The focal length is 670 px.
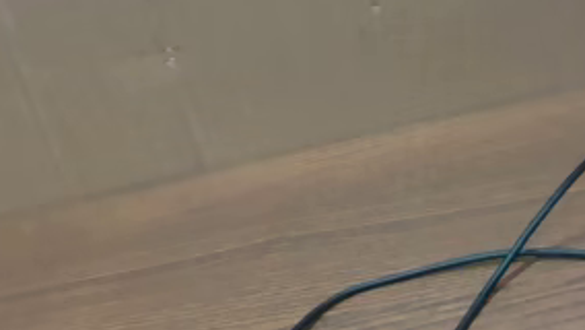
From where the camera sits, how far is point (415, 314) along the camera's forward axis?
1.272 ft

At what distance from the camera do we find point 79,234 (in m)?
0.604

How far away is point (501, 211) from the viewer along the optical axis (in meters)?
0.458

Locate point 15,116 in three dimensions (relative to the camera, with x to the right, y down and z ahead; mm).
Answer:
(-273, -48, 644)

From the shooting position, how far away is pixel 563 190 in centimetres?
42.9

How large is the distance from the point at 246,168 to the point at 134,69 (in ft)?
0.456

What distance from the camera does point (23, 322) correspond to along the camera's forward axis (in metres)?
0.493

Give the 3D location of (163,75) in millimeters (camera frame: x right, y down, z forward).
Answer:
(-120, -83, 617)

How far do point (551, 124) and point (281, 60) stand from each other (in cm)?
23.3

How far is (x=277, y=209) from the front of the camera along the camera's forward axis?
54.8cm

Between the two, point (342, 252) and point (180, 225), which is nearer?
point (342, 252)

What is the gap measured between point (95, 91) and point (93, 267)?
17.7 cm

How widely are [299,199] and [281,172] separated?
0.062 meters

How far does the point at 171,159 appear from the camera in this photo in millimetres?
651

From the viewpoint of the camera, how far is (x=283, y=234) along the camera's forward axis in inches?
20.07

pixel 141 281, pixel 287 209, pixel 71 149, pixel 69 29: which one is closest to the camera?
pixel 141 281

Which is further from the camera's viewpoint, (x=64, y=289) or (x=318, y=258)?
(x=64, y=289)

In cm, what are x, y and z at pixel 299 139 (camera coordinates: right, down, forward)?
(0.6, -2.4, 63.2)

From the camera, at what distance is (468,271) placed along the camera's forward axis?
0.410 metres

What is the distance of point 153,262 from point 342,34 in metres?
0.255

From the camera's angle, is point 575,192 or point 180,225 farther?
point 180,225

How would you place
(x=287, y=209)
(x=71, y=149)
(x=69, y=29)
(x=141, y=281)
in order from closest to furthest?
(x=141, y=281) < (x=287, y=209) < (x=69, y=29) < (x=71, y=149)

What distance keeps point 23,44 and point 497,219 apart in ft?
1.465
